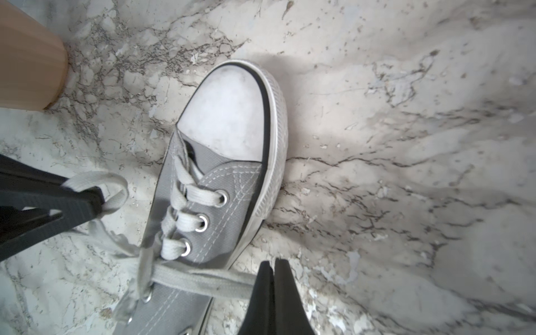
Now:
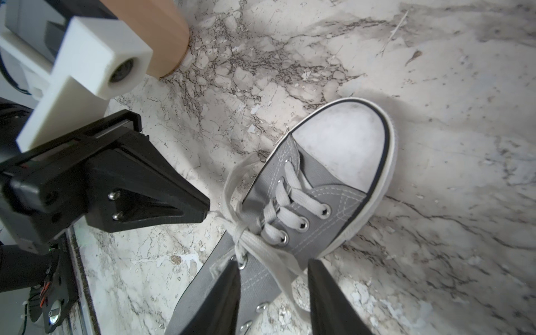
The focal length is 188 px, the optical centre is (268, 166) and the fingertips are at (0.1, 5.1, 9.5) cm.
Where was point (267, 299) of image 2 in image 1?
[185, 324]
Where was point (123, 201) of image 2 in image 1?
out of view
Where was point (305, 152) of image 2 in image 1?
[189, 139]
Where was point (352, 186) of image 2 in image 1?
[241, 159]
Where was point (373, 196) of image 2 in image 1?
[269, 162]
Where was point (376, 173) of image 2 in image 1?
[264, 136]
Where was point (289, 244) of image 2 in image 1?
[192, 250]
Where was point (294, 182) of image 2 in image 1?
[185, 178]
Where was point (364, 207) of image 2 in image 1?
[265, 178]
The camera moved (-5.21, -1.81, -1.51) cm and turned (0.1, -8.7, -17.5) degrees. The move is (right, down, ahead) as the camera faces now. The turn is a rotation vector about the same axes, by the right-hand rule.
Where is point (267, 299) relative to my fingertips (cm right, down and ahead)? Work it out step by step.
In image 1: (185, 324)
Lens distortion: small
Without the rotation = (185, 324) rotated by (-0.1, 8.7, 17.5) degrees = (177, 288)
Shift in x = 177 − 267 = -90 px
Pixels from centre = 177 − 268 = -91 px
Depth = (focal length × move right − pixels from centre × move ahead) ÷ shift = (188 × (-5.21) − (-91) × (-1.51)) ÷ (-90) = (-979.48 − 137.41) ÷ (-90) = -1116.89 ÷ (-90) = 12.4 cm
Right of the camera ≈ -0.1 cm
Down from the camera ≈ 8.2 cm
From the fingertips = (right, down, depth) − fingertips = (-0.1, 8.2, 12.4) − (0.1, 5.1, 9.5) = (-0.2, 3.1, 2.9) cm
Between the fingers? no
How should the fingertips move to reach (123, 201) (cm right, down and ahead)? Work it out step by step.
In image 1: out of view, so can't triangulate
Estimated depth ≈ 13.1 cm
Right of the camera ≈ -10.2 cm
Down from the camera ≈ 2.3 cm
From the fingertips = (right, down, depth) − fingertips = (-10.2, 2.3, 13.1) − (0.1, 5.1, 9.5) = (-10.3, -2.8, 3.6) cm
Between the fingers? no
